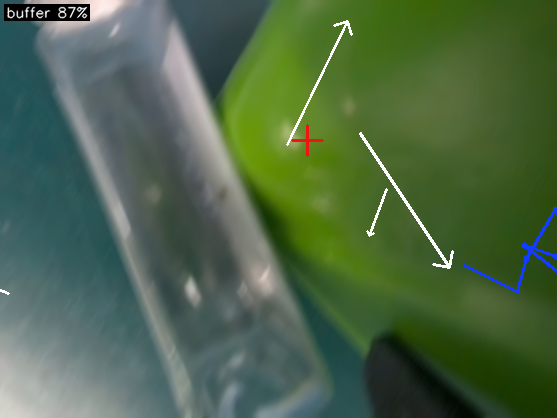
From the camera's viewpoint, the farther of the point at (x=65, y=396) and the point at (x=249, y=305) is the point at (x=65, y=396).
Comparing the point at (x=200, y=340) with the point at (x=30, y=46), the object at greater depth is the point at (x=30, y=46).
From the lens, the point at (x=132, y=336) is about 168 millimetres away.
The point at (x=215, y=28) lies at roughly 175 millimetres from the camera.
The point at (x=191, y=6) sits 171 millimetres from the camera.
